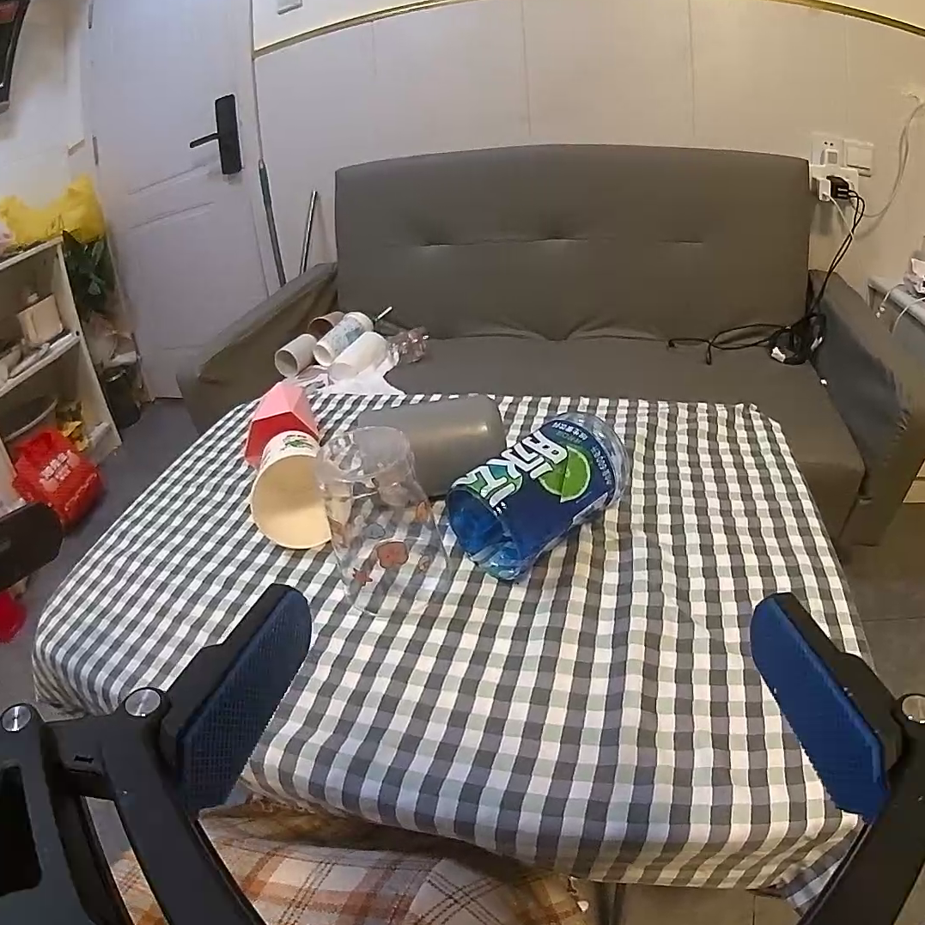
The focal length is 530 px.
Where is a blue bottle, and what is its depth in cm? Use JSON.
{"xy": [555, 479], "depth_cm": 31.1}
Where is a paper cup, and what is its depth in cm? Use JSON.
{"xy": [287, 499], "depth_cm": 34.1}
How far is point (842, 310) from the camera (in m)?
0.931
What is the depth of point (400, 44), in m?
1.041
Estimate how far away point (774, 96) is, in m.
0.965
